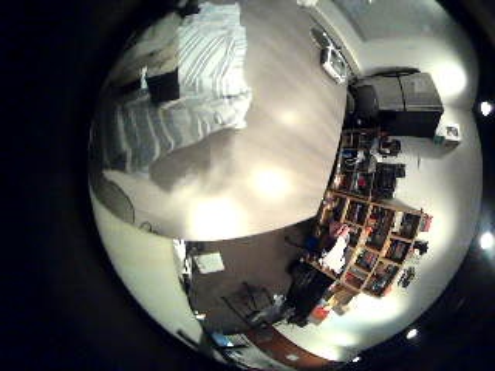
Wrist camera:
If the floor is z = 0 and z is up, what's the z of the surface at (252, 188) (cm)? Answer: Its height is 0.0 cm.
